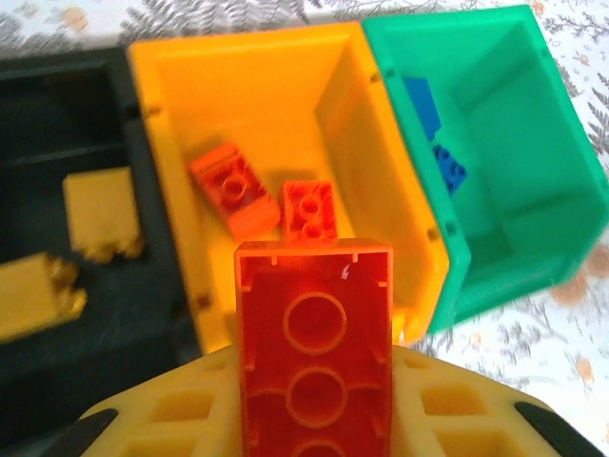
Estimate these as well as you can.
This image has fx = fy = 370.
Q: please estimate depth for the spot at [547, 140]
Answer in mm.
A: Roughly 236 mm from the viewpoint.
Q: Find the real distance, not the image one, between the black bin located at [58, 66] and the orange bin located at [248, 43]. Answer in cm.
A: Around 8.5 cm.
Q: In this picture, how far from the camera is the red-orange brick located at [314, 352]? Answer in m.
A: 0.070 m.
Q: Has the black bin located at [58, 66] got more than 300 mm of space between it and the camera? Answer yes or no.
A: No
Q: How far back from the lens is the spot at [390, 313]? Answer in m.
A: 0.072 m or so.
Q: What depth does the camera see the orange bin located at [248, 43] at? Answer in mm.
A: The orange bin located at [248, 43] sits about 182 mm away.
